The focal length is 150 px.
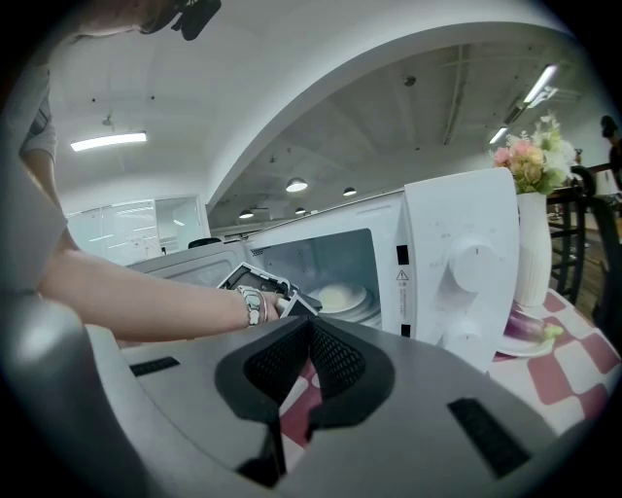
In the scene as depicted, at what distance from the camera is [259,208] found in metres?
4.308

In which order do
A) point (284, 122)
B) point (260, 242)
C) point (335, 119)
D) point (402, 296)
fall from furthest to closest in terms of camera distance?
point (335, 119)
point (284, 122)
point (260, 242)
point (402, 296)

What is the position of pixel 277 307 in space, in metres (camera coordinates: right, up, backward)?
(-0.046, -0.079, -0.183)

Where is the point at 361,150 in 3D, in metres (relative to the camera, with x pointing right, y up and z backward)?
(1.213, 2.448, -3.162)

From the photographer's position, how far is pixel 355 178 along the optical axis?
4.176 meters

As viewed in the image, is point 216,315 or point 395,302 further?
point 395,302

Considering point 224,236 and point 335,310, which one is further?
point 224,236

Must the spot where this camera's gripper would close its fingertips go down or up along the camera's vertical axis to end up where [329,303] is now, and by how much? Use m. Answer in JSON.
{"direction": "down", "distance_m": 0.076}

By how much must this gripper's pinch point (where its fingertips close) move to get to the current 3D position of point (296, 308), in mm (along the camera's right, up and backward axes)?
(-12, -20, -62)

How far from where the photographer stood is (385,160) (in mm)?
3555

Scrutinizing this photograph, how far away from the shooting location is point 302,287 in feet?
1.555

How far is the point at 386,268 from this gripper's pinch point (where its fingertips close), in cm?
11.1

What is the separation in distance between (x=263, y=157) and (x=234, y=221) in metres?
2.117

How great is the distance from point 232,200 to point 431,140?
559.0 cm

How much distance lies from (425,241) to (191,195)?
344.3cm

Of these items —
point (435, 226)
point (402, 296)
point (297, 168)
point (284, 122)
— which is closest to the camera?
point (435, 226)

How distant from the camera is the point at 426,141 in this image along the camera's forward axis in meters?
2.641

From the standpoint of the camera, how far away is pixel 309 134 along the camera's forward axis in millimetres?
2438

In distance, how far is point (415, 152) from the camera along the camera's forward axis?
308.0 centimetres

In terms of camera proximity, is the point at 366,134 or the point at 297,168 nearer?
the point at 366,134

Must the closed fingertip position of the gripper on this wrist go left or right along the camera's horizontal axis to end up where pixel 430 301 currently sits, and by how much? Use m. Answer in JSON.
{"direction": "right", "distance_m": 0.115}

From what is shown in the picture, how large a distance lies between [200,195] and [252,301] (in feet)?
10.940

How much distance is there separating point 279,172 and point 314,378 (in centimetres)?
399.3

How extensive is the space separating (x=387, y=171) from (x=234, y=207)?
454.0 centimetres

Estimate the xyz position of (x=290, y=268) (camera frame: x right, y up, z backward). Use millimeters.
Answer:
(-70, -65, -451)

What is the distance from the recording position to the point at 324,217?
196 millimetres

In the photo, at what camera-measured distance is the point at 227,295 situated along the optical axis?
0.156 metres
